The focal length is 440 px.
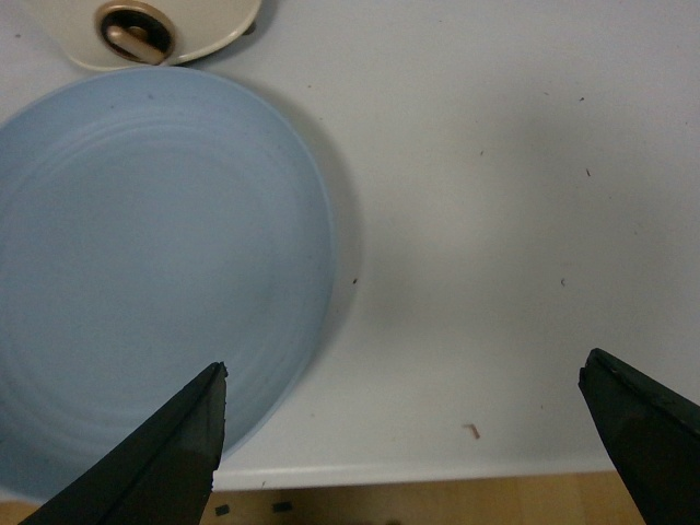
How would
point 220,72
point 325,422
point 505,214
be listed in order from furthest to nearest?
point 220,72 > point 505,214 > point 325,422

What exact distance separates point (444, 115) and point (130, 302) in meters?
0.206

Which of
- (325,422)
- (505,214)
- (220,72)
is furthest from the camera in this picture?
(220,72)

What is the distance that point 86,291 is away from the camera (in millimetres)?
239

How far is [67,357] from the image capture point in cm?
23.0

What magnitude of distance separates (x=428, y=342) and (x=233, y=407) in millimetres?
101

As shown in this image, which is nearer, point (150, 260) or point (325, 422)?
point (325, 422)

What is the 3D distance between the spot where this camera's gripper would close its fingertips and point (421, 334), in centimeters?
12.6

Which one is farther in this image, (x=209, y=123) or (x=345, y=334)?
(x=209, y=123)

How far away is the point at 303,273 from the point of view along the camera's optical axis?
223 millimetres

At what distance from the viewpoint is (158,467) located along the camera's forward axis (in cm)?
7.0

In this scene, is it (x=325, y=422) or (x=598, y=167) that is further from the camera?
(x=598, y=167)

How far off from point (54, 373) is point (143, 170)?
4.82 inches

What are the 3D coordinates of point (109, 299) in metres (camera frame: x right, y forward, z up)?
(-0.131, 0.236, -0.017)

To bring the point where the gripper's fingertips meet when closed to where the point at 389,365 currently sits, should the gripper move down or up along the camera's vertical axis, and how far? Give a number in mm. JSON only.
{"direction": "down", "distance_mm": 27}

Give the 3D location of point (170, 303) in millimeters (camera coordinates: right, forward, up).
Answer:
(-96, 232, -19)

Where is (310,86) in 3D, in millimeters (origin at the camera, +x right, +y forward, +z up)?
(-25, 266, 111)

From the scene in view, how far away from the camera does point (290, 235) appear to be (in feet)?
0.761

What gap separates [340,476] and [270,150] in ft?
0.567

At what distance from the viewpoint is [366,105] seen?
0.852 feet

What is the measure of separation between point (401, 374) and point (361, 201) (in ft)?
0.315

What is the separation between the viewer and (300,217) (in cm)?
23.0

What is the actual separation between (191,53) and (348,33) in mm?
97

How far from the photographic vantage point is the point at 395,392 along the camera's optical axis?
21.6 centimetres

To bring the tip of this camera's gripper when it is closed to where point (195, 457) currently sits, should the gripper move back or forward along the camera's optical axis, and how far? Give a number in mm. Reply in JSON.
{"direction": "back", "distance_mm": 24}

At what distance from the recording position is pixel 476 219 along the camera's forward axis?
236 mm

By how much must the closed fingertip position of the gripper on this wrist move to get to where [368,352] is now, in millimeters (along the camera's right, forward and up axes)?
(1, 122, -21)
